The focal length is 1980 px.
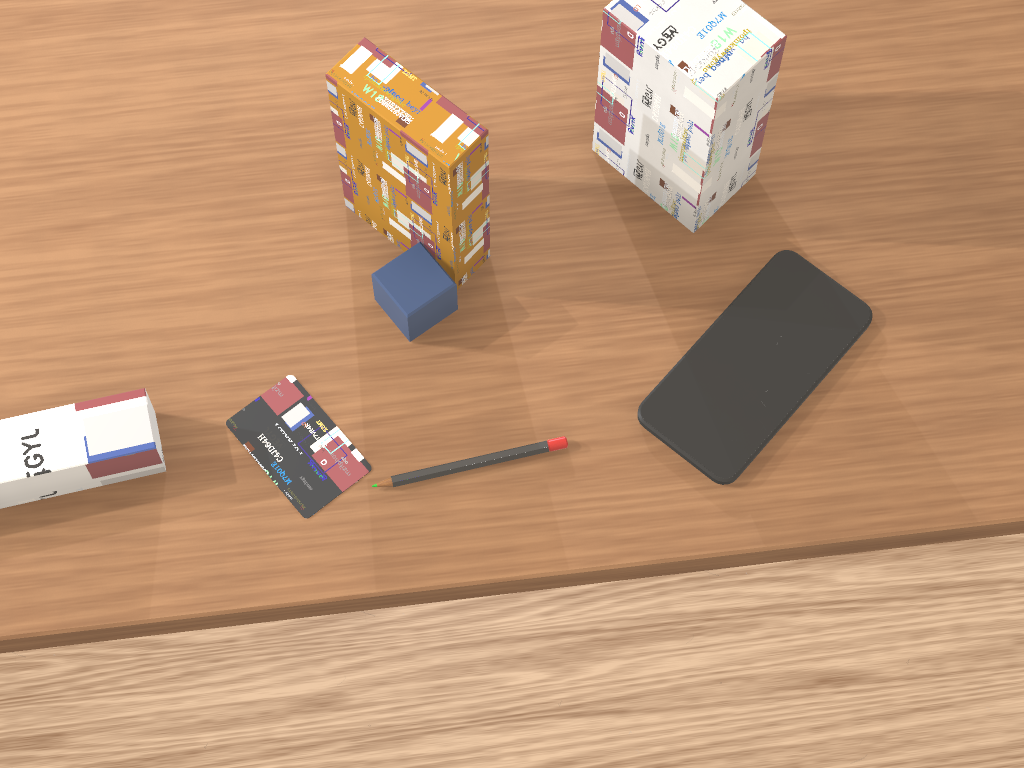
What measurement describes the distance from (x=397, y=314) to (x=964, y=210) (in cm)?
38.8

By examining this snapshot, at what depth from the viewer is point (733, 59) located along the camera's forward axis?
1.180m

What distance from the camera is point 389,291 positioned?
1262mm

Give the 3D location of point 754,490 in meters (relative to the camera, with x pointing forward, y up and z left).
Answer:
(1.251, -0.067, -0.153)

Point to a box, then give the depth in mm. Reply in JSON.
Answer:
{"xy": [411, 160], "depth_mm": 1188}

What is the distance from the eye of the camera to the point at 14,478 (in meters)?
1.209

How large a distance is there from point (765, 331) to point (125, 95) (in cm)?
46.8

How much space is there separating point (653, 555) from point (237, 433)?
27.5 cm

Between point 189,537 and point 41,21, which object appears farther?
point 41,21

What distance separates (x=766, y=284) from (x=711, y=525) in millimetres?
170

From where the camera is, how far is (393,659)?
201.2 centimetres

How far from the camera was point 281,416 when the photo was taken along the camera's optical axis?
1.269 m

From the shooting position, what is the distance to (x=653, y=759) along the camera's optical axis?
1972mm

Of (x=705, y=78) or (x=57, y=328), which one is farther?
(x=57, y=328)

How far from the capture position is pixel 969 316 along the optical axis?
4.265 feet

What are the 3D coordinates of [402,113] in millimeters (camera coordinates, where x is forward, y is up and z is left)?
(1170, 160, 65)

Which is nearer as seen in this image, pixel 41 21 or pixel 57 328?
pixel 57 328

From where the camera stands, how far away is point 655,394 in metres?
1.268
